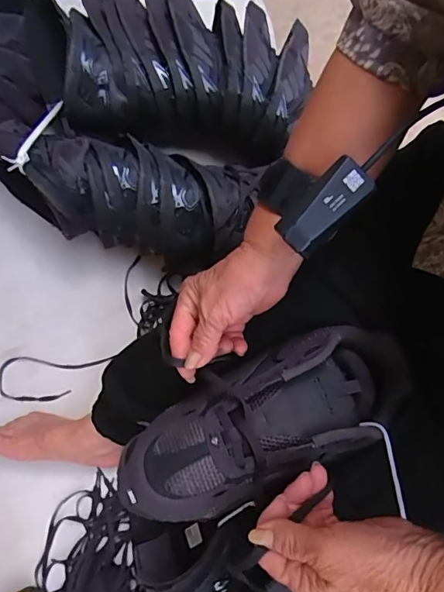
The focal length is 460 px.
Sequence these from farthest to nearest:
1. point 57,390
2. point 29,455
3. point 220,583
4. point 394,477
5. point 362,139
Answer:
point 57,390
point 29,455
point 220,583
point 394,477
point 362,139

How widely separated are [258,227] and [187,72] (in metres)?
0.495

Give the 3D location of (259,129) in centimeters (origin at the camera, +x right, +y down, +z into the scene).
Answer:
(6.2, -26.6, 74.7)

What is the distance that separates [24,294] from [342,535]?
2.396ft

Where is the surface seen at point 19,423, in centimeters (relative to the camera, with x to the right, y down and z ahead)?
(-31.3, 20.1, 74.5)

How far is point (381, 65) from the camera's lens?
304 mm

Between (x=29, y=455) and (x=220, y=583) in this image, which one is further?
(x=29, y=455)

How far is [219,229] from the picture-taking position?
665mm

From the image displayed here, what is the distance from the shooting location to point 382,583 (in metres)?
0.268

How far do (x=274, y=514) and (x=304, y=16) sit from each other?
999mm

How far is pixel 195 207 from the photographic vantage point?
695mm

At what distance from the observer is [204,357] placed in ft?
1.251

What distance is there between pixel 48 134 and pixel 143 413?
47.5 centimetres

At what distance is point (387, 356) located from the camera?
40.8 cm

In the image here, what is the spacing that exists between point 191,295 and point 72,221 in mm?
434

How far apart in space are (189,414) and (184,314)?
0.092 metres

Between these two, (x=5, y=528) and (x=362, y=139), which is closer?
(x=362, y=139)

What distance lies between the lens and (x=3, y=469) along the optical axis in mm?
755

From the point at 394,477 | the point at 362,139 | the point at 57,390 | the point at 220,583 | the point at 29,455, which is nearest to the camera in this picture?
the point at 362,139

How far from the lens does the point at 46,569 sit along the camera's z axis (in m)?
0.710

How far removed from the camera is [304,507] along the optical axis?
0.333 meters

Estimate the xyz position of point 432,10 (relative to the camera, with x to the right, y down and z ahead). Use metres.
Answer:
(0.127, -0.171, 0.271)
